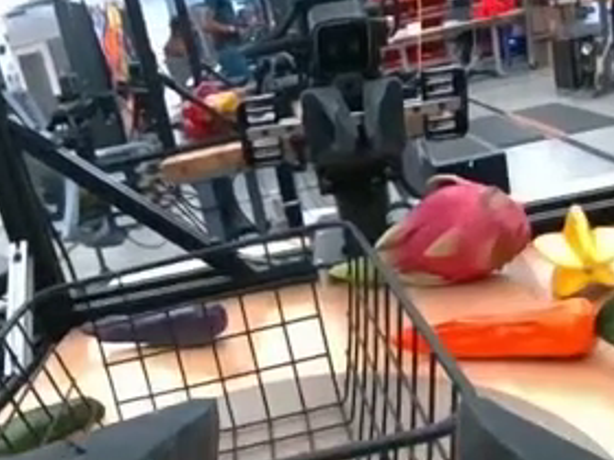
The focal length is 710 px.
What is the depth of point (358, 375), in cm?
48.7
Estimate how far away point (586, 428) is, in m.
0.413
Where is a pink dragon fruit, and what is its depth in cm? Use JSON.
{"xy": [463, 233], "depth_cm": 64.8}
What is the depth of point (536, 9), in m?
4.508
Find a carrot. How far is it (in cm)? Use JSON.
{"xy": [551, 331], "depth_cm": 49.3}
